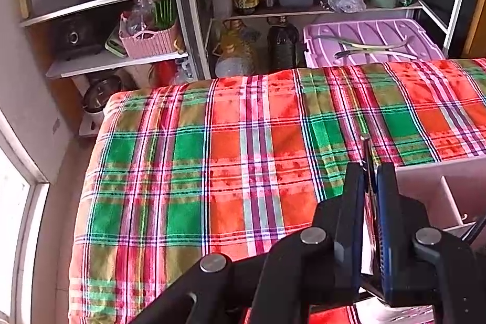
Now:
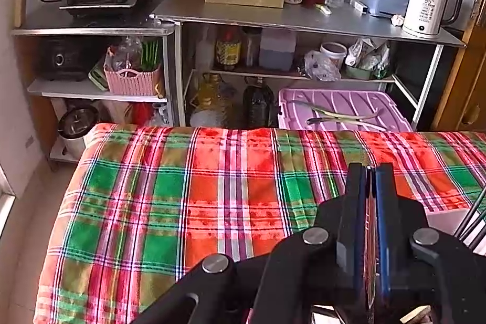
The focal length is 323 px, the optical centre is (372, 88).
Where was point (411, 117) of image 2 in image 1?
[442, 43]
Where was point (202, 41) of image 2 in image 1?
out of view
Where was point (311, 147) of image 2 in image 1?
[338, 85]
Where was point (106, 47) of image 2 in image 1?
[119, 14]
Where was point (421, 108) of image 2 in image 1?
[452, 33]
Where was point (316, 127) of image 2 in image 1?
[345, 61]
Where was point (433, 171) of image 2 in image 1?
[470, 102]
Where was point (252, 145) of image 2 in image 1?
[274, 90]
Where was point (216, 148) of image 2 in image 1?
[236, 99]
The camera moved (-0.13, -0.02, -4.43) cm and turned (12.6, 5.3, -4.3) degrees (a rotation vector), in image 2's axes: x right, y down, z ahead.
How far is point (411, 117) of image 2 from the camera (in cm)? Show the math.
In image 1: (442, 43)
Lens distortion: small
Without the rotation = (442, 43) rotated by (-12.6, -5.3, 4.3) degrees = (411, 119)
Shift in y = 119 - 117 = 2 px, too small to triangulate
Depth ≈ 149.2 cm
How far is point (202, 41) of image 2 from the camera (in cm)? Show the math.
In image 1: out of view, so can't triangulate
Depth ≈ 124.1 cm
